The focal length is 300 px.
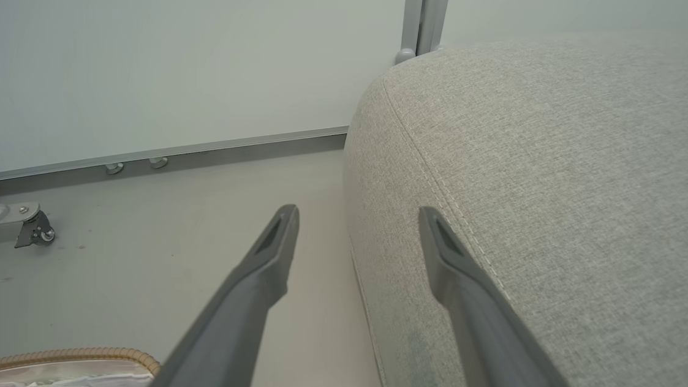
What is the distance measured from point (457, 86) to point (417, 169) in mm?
89

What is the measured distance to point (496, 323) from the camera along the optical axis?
0.064 m

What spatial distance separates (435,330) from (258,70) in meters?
0.524

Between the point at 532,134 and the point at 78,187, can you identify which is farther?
the point at 78,187

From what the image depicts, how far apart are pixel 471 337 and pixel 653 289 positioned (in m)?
0.120

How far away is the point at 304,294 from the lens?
1.589 feet

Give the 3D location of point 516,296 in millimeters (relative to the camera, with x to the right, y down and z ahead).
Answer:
(83, 50, 142)

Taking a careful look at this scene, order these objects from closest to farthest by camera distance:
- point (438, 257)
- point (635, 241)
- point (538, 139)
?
point (438, 257), point (635, 241), point (538, 139)

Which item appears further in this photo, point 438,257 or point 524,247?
point 524,247

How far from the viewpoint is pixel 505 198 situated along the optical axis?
171mm

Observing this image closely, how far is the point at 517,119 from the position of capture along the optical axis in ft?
0.672

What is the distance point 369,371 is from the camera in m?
0.407

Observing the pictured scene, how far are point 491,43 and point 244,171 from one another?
54.5cm

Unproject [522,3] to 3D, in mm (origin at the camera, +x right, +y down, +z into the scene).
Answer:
(329, -351, 530)

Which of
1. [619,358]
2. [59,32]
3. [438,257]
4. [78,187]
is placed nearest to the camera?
[438,257]

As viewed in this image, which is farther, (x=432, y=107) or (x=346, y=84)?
(x=346, y=84)

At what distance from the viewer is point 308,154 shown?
714mm

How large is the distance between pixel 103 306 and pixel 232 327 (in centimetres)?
57.5

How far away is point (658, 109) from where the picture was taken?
0.620 ft

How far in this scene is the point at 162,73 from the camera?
0.516 metres

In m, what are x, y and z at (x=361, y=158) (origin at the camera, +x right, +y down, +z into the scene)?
(0.018, -0.034, 0.292)

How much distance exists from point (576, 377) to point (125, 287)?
609 mm

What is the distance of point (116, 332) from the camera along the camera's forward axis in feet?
1.479
